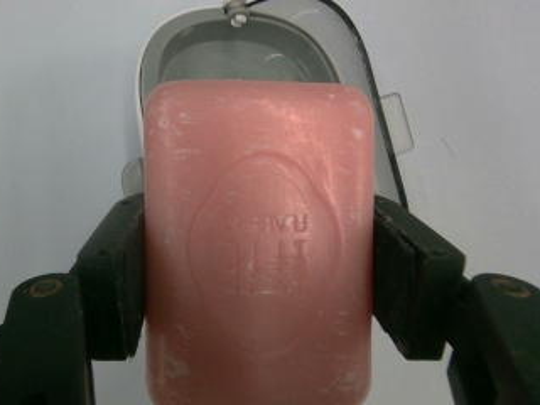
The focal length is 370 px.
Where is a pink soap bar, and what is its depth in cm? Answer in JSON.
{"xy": [260, 145], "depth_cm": 7.3}
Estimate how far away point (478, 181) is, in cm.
18.4
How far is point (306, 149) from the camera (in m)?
0.074
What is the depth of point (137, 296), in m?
0.075
